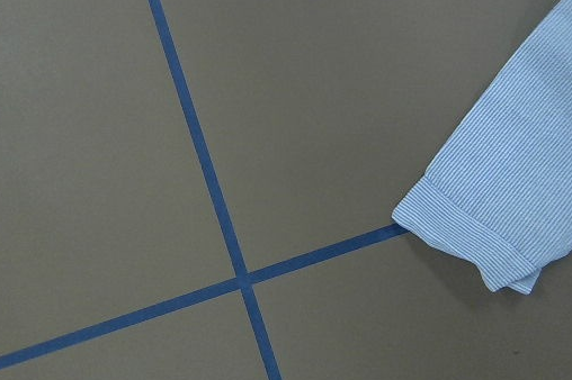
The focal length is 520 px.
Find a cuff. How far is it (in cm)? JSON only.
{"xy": [426, 213], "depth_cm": 41.0}
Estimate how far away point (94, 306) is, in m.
0.44
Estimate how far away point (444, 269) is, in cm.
41.1
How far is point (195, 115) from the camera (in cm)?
44.8
